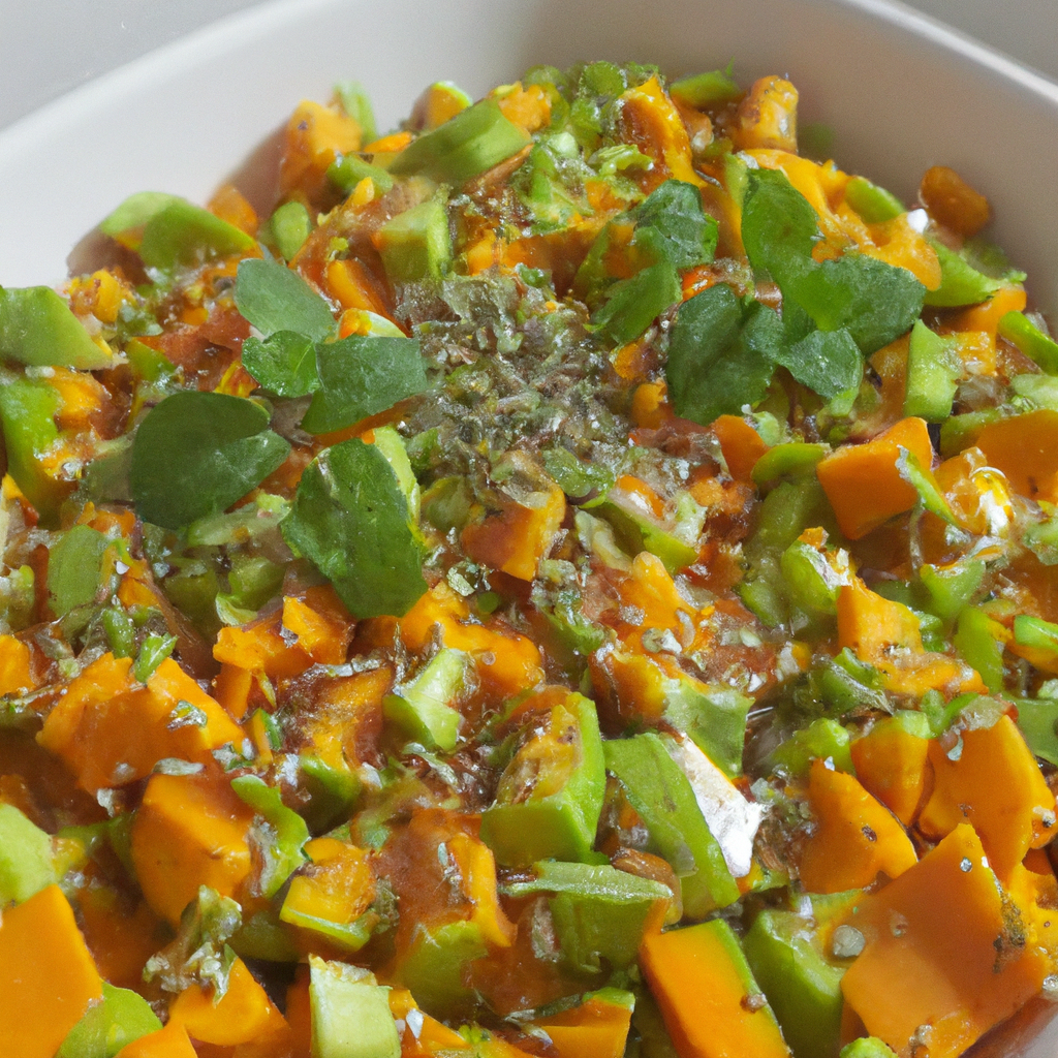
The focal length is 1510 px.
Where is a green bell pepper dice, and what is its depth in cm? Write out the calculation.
Location: (672, 821)
Edges: (627, 739), (720, 906)
Apparent size = sqrt((720 - 627)**2 + (906 - 739)**2) = 191 px
Real size ~ 2.2 cm
Distance = focal length * real size / apparent size = 1510 * 2.2 / 191 = 17.4 cm
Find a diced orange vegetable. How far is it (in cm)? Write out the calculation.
Location: (132, 721)
Edges: (37, 737), (227, 715)
Apparent size = sqrt((227 - 37)**2 + (737 - 715)**2) = 191 px
Real size ~ 2.2 cm
Distance = focal length * real size / apparent size = 1510 * 2.2 / 191 = 17.4 cm
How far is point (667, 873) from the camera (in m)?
0.171
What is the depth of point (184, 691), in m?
0.175
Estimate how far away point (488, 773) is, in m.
0.179
